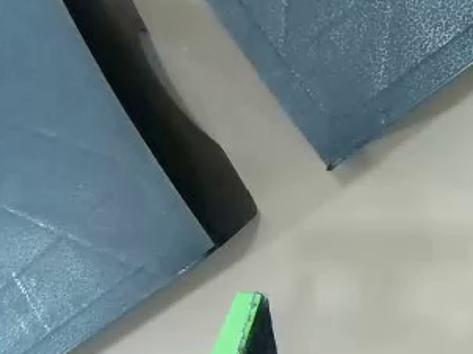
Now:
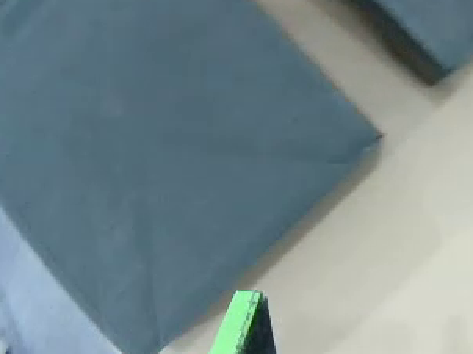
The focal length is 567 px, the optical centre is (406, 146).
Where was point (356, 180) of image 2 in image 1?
[217, 265]
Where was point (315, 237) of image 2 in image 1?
[161, 323]
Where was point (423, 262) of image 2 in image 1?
out of view
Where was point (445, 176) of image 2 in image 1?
[332, 290]
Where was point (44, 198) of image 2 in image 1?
out of view
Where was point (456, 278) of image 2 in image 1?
out of view
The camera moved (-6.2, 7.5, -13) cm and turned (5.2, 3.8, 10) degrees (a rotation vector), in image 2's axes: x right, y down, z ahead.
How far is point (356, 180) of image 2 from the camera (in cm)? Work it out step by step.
Same point in image 1: (217, 265)
Lens distortion: too large to triangulate
Estimated depth ≈ 37.9 cm
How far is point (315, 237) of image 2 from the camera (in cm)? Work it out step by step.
Same point in image 1: (161, 323)
Lens distortion: too large to triangulate
Estimated depth ≈ 37.5 cm
